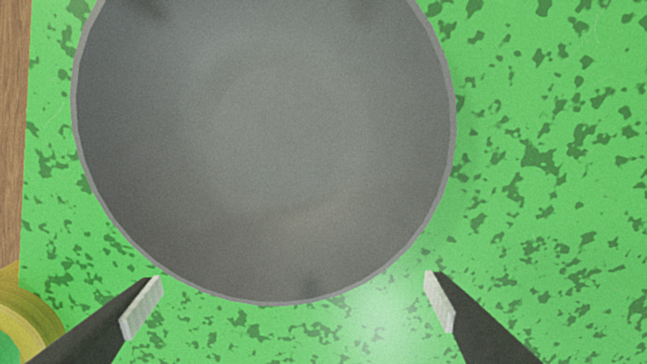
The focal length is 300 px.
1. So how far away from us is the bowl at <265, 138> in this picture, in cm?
The depth is 18.9 centimeters.
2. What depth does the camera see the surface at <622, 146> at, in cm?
About 18.9 centimeters.
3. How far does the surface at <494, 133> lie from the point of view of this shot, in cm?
18.9 centimeters, roughly.
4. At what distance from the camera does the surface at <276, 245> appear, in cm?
About 19.5 centimeters.
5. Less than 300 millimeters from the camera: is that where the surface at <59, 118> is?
Yep.
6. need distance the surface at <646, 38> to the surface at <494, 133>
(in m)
approx 0.092 meters
